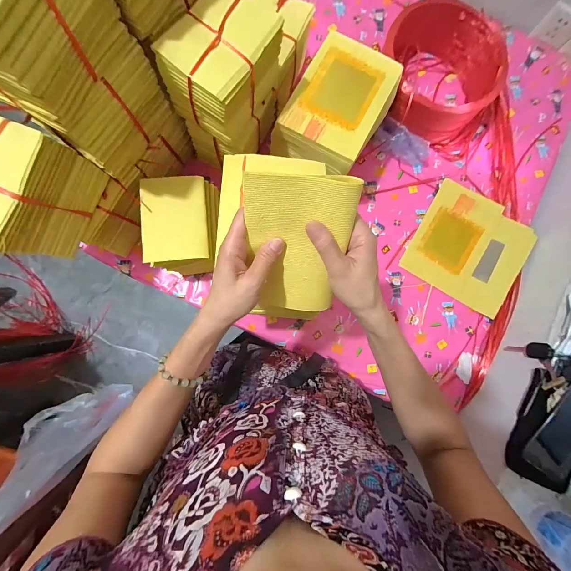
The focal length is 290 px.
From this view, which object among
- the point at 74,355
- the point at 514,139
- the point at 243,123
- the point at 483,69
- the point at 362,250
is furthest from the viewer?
the point at 74,355

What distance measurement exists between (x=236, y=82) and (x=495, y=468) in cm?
84.1

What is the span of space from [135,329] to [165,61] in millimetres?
1209

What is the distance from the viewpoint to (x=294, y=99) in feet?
1.748

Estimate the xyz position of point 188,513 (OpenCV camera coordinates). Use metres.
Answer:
(-0.066, 0.155, 0.202)

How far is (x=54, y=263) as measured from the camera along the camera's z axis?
4.469 ft

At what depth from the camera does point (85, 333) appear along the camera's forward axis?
1.352 m

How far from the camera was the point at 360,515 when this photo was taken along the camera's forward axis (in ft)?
0.679

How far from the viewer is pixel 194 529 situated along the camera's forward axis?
0.190 m

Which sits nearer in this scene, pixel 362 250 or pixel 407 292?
pixel 362 250

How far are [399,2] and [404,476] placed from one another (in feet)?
3.369

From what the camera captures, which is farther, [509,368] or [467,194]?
[467,194]

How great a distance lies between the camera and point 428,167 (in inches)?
27.98

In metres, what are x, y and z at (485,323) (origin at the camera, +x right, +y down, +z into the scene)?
(0.463, 0.088, 0.663)

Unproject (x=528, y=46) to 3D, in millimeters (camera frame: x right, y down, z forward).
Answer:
(645, -636, 742)

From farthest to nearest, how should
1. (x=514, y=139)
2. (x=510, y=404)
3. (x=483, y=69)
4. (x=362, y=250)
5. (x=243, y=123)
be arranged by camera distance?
(x=514, y=139), (x=483, y=69), (x=510, y=404), (x=243, y=123), (x=362, y=250)

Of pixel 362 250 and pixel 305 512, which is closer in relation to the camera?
pixel 305 512

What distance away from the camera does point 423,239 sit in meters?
0.686

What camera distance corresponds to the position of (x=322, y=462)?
0.804ft

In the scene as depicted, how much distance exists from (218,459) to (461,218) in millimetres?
726

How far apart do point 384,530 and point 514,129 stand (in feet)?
3.074

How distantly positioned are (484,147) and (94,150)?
854 mm

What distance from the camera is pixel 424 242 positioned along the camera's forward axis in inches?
26.90
